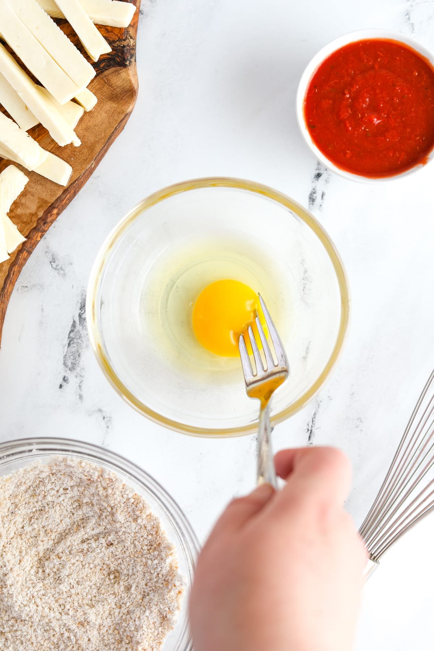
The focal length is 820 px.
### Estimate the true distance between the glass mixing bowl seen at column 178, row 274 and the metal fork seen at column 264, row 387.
9.4cm

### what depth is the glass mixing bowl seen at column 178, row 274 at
46.5cm

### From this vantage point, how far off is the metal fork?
40.9cm

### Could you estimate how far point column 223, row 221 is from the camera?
45.5cm

